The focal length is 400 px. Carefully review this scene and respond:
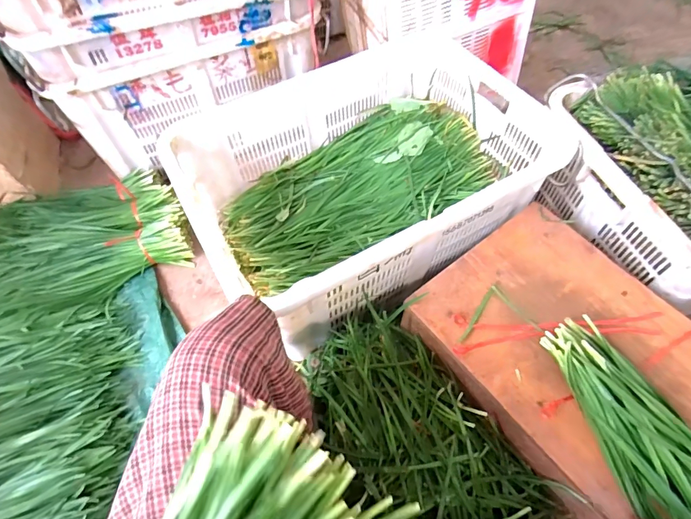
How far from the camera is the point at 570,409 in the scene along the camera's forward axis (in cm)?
55.4

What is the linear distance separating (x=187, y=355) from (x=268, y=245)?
44.4 centimetres

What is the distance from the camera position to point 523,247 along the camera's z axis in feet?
2.268

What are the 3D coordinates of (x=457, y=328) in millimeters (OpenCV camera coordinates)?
(171, 105, 616)

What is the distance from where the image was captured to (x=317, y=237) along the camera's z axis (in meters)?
0.837

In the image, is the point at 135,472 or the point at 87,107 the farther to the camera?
the point at 87,107

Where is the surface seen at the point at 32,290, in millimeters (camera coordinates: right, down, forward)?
(-683, 67, 881)

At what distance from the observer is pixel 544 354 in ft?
1.967

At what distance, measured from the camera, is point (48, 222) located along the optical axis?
0.964 metres

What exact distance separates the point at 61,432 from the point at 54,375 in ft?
0.394

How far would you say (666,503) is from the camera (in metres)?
0.476

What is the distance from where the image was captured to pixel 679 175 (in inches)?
26.78

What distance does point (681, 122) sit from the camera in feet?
2.379

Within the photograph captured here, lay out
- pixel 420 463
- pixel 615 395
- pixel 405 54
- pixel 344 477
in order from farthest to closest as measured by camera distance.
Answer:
pixel 405 54, pixel 420 463, pixel 615 395, pixel 344 477

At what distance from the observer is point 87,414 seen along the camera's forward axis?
0.763 meters

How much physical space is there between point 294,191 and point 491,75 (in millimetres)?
479

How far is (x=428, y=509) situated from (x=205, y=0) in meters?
1.004

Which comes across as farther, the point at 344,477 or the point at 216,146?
the point at 216,146

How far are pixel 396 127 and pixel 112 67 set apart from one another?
0.623m

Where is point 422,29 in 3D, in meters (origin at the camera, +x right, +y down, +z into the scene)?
(0.178, -0.531, 0.933)

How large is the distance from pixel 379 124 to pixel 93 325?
782 millimetres

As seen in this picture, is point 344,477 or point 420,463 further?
point 420,463

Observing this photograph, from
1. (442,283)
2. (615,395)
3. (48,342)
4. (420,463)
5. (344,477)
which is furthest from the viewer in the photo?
(48,342)
